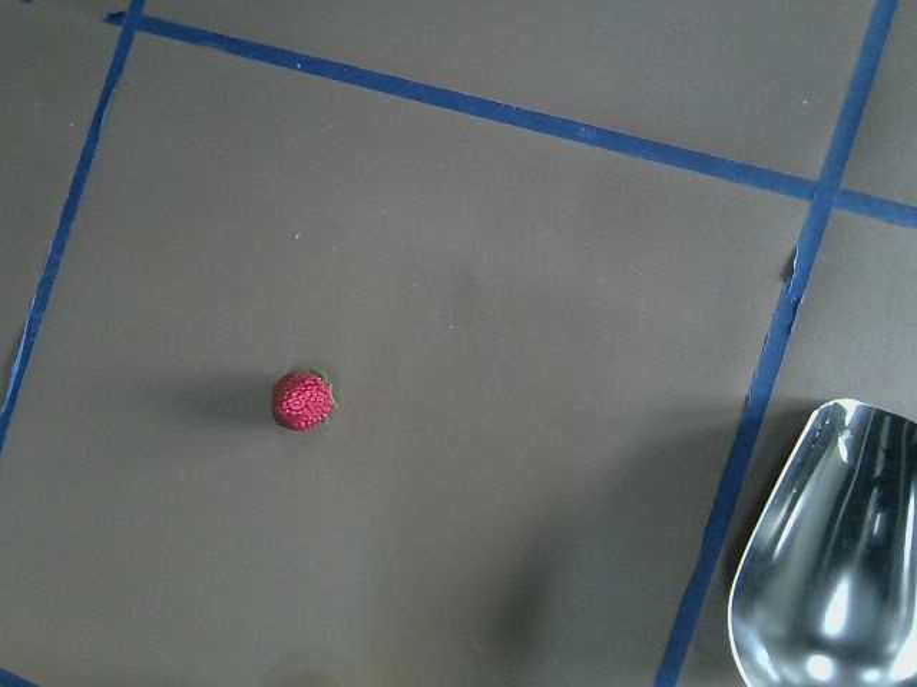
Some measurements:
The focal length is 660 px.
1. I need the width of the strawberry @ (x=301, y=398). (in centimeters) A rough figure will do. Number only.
3
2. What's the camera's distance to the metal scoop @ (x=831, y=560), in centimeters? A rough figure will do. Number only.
30
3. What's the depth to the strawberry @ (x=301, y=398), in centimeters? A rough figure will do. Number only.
34
